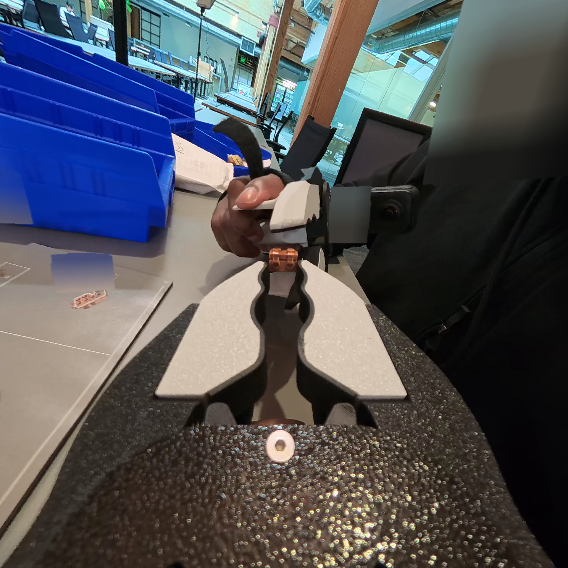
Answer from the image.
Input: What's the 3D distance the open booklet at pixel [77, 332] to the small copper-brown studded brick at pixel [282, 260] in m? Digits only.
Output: 0.161
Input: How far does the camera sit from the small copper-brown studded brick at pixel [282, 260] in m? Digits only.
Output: 0.134
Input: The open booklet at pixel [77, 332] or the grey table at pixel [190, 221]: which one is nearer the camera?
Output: open booklet
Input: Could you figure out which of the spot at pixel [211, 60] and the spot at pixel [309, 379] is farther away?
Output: spot at pixel [211, 60]
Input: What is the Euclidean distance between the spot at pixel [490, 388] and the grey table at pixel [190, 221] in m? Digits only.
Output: 0.391
